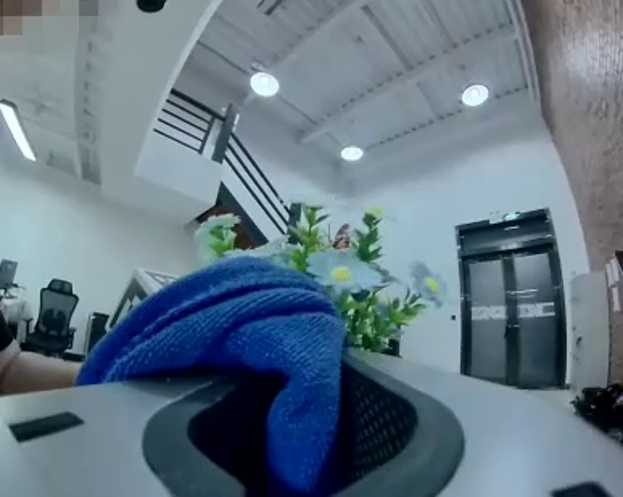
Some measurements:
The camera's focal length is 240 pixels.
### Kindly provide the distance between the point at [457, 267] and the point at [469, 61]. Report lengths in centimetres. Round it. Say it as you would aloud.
four hundred fifty-nine centimetres

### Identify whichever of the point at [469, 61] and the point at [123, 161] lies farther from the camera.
the point at [469, 61]

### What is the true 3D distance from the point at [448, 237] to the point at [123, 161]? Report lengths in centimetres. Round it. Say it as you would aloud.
six hundred twenty centimetres

